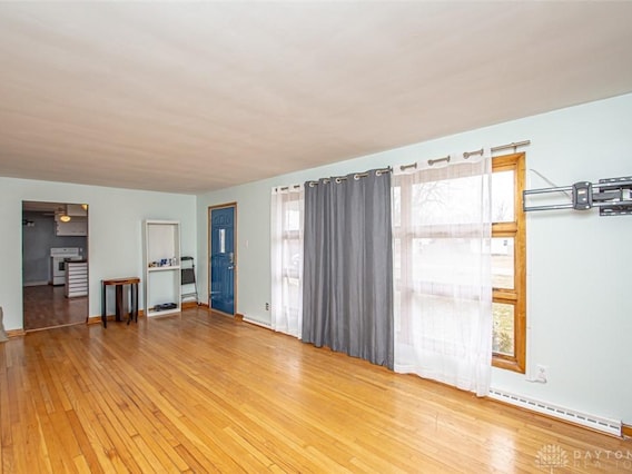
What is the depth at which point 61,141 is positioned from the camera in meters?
3.07

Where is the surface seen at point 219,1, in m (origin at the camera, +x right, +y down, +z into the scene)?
(-0.40, -0.97, 1.31)

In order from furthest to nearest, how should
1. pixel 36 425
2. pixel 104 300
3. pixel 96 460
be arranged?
pixel 104 300
pixel 36 425
pixel 96 460

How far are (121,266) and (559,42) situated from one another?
6650 mm

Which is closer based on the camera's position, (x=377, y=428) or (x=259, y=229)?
(x=377, y=428)

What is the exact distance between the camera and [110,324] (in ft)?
17.8

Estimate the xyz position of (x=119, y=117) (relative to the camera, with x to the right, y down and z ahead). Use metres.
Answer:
(-1.58, -0.96, 2.52)

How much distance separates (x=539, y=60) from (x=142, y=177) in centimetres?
497

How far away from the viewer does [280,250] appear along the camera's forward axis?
16.1 feet

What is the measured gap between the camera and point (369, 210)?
12.4 feet

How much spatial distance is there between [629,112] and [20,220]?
23.8ft

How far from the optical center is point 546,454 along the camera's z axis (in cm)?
220

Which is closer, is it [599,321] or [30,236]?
[599,321]

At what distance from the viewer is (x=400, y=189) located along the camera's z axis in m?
3.54

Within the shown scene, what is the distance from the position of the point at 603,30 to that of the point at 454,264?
77.7 inches

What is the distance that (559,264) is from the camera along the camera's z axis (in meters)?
2.64

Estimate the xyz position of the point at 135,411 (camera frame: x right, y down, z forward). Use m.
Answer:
(-1.52, 1.46, 2.63)

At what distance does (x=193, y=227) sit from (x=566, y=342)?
255 inches

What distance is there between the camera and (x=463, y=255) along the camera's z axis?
10.1ft

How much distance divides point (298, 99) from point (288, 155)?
1.53 m

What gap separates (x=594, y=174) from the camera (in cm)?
251

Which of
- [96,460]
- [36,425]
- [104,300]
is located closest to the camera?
[96,460]

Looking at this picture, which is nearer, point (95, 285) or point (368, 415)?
point (368, 415)
